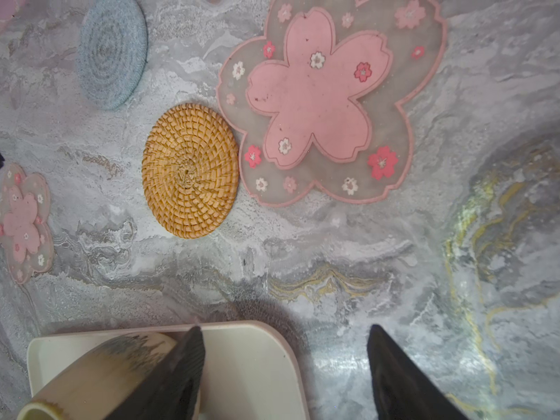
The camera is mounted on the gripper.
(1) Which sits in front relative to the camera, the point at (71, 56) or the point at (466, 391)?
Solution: point at (466, 391)
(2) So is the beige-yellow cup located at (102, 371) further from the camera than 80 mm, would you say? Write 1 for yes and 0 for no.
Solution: 1
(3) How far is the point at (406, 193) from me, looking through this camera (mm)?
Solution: 141
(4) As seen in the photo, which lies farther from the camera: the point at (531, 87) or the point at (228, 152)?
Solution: point at (228, 152)
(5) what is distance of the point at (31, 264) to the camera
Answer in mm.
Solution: 322
